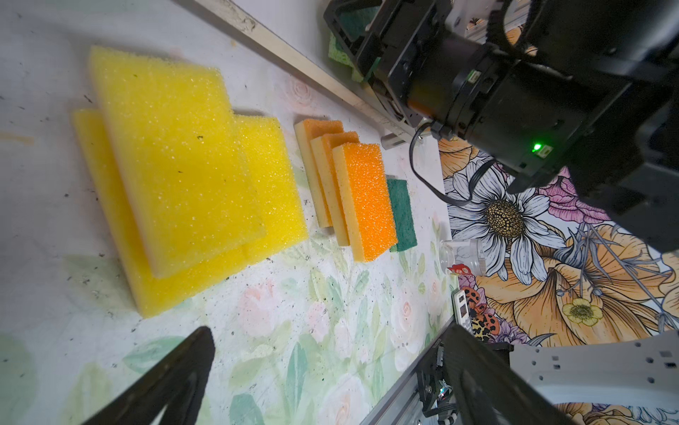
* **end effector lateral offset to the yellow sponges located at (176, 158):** 8.8 cm to the left
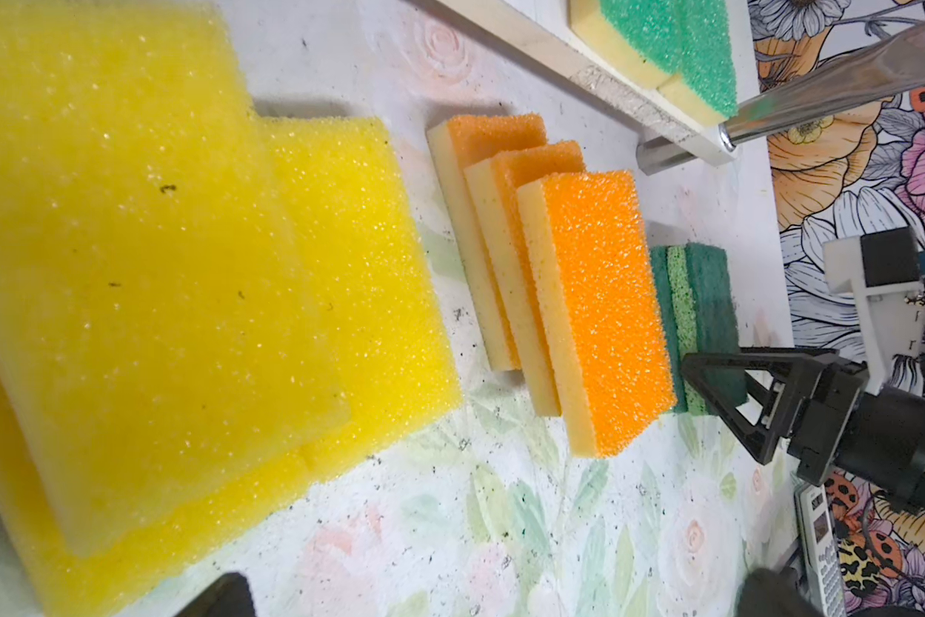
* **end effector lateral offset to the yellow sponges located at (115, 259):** 8.6 cm to the left
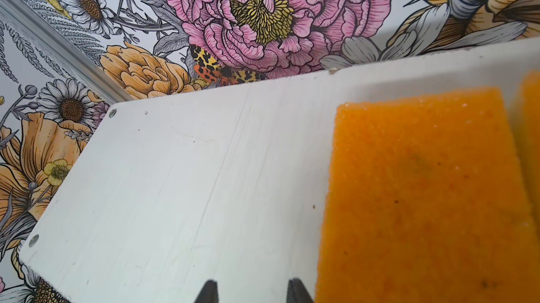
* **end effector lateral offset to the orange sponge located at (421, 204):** 6.5 cm to the right
